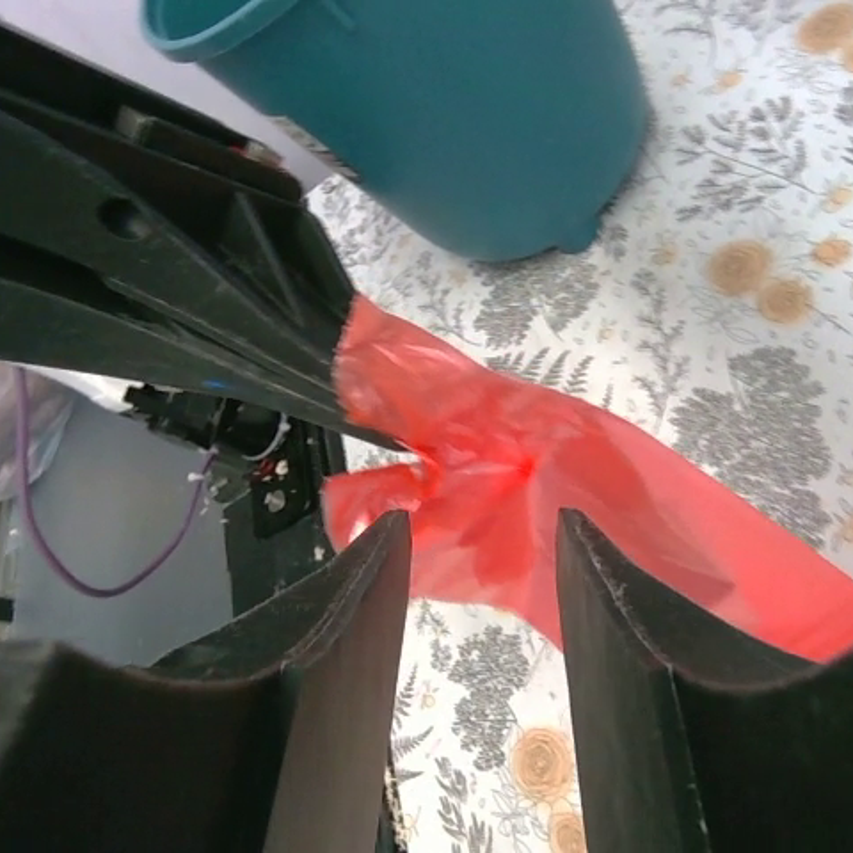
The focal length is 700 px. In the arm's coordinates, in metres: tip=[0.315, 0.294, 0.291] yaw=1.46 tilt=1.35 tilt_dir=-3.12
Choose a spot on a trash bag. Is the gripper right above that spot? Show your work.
Trash bag: pixel (514, 452)
Where the gripper would land: (766, 665)
Error right in the picture ≈ -0.003 m
Error up in the picture ≈ 0.026 m
Picture right, in the arm's axes = (cos(yaw), sin(yaw)) = (cos(1.46), sin(1.46)) = (0.111, 0.994)
Picture up, in the arm's axes = (-sin(yaw), cos(yaw)) = (-0.994, 0.111)
Move = error right * picture right + error up * picture up = -0.003 * (0.111, 0.994) + 0.026 * (-0.994, 0.111) = (-0.026, 0.000) m
New position = tip + move = (0.315, 0.294) + (-0.026, 0.000) = (0.289, 0.294) m
Length of the move = sqrt((-0.026)^2 + 0.000^2) = 0.026 m
Lined up (within 0.02 m)? 0.026 >= 0.02, so no
